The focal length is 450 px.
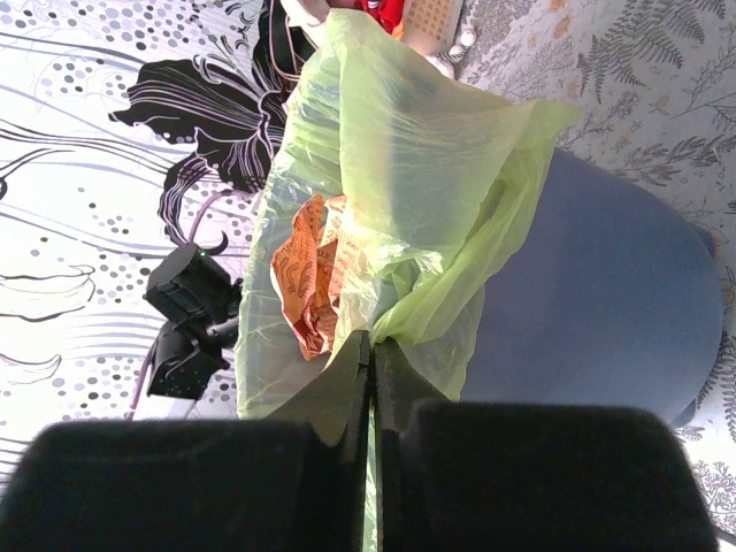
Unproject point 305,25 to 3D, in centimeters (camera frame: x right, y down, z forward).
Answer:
(-9.5, -37.7, 65.1)

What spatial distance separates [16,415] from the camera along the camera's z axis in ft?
2.399

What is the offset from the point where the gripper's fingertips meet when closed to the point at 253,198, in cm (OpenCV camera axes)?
(-22.9, -18.4, 73.0)

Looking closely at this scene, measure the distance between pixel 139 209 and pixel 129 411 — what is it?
366mm

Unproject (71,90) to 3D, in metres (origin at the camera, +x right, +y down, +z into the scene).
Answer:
(-0.496, -0.320, 0.734)

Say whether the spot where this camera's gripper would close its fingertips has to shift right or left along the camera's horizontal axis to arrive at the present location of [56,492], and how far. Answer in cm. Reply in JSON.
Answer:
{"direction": "left", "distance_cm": 2.2}

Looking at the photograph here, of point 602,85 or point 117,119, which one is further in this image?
point 117,119

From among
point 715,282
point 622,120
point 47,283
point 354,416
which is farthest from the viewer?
point 47,283

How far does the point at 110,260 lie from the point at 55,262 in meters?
0.082

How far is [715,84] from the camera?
324mm

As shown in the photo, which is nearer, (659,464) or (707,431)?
(659,464)

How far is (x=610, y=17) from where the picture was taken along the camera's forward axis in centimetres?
41.7

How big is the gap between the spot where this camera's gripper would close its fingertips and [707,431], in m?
0.283

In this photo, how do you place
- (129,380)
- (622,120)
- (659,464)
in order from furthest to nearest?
(129,380) > (622,120) > (659,464)

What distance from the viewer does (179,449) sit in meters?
0.033

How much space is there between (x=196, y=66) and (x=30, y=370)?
0.605 m

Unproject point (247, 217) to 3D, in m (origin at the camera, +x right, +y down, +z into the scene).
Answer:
(-0.240, -0.127, 0.880)

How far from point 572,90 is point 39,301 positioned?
0.839 m

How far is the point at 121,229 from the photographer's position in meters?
0.783

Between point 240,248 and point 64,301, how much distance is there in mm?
310

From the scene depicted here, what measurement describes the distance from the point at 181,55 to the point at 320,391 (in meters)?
0.899

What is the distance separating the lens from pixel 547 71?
483mm

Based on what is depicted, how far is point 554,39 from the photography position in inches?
18.84

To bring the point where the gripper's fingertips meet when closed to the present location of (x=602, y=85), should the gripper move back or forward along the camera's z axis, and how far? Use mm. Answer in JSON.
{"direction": "forward", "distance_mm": 266}

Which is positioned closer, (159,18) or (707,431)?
(707,431)

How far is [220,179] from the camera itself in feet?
2.795

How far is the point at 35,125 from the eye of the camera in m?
0.717
